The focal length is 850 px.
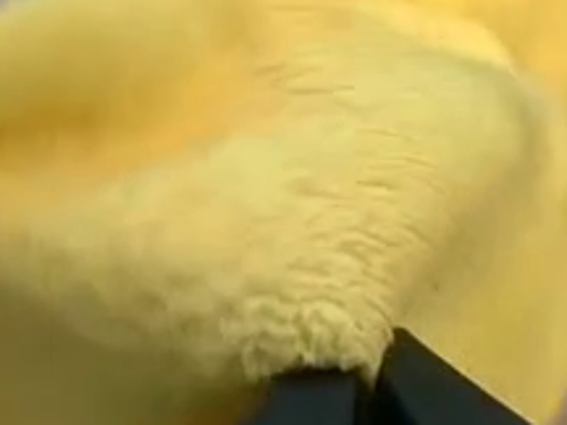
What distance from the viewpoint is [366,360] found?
0.309ft

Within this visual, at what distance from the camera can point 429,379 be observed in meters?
0.088

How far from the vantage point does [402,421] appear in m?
0.081

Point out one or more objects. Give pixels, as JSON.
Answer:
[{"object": "yellow microfiber towel", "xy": [166, 195]}]

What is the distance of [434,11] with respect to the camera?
32.6 cm

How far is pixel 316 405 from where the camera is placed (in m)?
0.081
